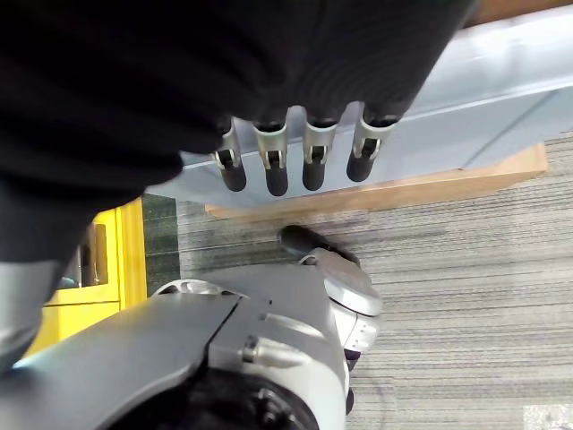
Prompt: Please report the distance between the lens and the spot at (551,315). Use meters. A rough figure will do.
Response: Its depth is about 0.52 m.

Prompt: Assess if the spot at (21,253) is at a larger distance from the camera than the spot at (551,328). True or false?
Response: false

Prompt: Depth comparison between the spot at (93,215) and the spot at (111,319): which is farther?
Response: It's the spot at (111,319).

Prompt: is the spot at (525,246) closer than 0.3 m to the camera
True or false?
Response: false

Prompt: Please report the distance between the lens and the spot at (178,332). Use meters. A rough figure will do.
Response: The spot at (178,332) sits about 0.11 m away.

Prompt: Length of the straight line joining the spot at (525,246) and the spot at (551,315)? Use meters. A rough figure will do.
Response: Just about 0.13 m.

Prompt: Tell me the distance between the spot at (551,328) and the spot at (93,215). Use meters. A rough figure will do.
Response: approx 0.73 m

